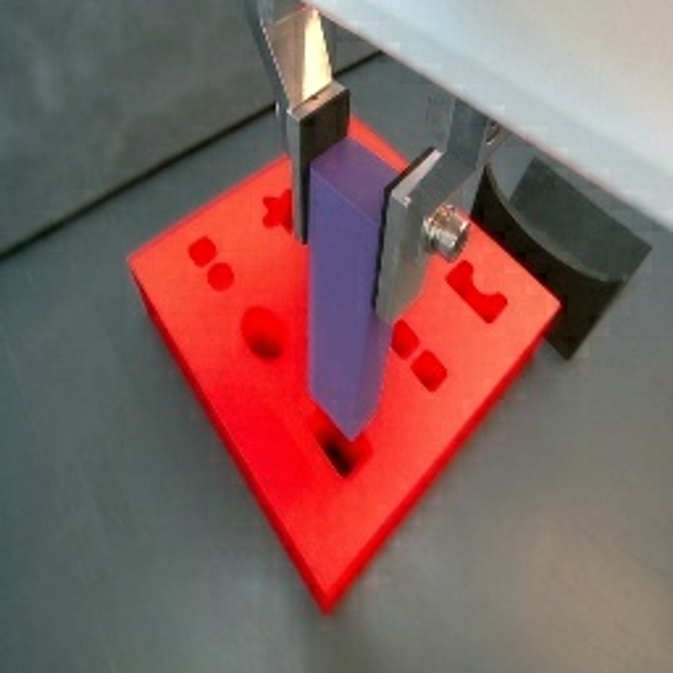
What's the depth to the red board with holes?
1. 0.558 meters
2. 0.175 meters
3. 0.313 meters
3.
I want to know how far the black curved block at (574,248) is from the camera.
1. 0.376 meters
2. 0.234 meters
1.
